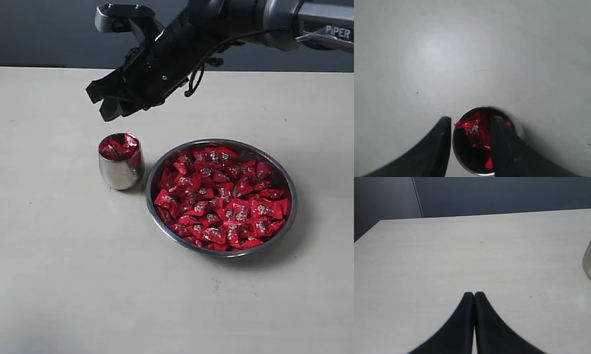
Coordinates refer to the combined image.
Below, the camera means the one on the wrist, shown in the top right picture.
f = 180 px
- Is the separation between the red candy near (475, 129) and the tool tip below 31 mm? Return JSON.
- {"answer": false}
